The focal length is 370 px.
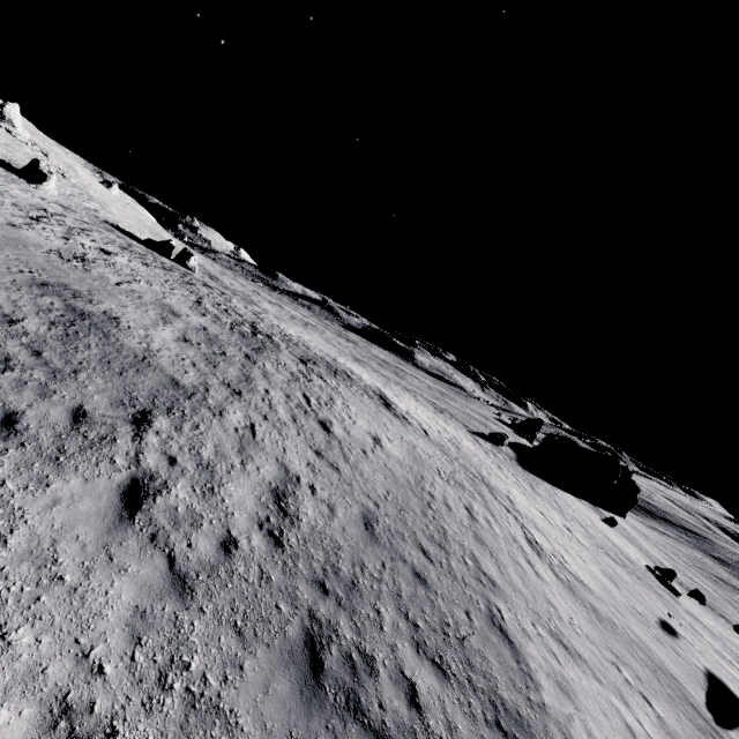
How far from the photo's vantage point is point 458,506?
15.3 meters

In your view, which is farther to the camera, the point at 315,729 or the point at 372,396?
the point at 372,396

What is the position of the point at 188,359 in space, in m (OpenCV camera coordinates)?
(-6.22, -0.34, 12.73)

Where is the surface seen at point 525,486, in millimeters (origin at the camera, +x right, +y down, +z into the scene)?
(12445, 9322, 29391)

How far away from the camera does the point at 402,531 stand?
35.4 feet

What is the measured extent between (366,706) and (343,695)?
42cm

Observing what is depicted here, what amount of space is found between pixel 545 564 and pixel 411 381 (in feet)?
166

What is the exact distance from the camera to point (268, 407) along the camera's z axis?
12875 mm

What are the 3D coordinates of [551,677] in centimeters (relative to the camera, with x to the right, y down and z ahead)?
(444, 751, 902)

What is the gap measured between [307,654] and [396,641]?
2.05 metres

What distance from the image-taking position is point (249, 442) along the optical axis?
10141 millimetres

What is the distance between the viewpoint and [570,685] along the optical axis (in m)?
9.27

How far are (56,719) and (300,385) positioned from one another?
44.9 feet

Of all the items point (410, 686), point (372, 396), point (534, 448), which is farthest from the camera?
point (534, 448)

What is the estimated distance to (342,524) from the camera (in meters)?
9.46

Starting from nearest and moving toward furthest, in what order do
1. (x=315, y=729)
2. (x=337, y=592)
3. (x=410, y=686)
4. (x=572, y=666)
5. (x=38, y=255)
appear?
1. (x=315, y=729)
2. (x=410, y=686)
3. (x=337, y=592)
4. (x=572, y=666)
5. (x=38, y=255)

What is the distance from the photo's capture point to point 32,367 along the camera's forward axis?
8039mm

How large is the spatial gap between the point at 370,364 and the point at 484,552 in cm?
4263

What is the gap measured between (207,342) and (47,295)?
5416mm

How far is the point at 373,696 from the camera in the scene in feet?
20.0

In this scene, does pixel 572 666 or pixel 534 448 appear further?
pixel 534 448

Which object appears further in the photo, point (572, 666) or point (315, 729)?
point (572, 666)

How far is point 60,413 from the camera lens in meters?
7.34
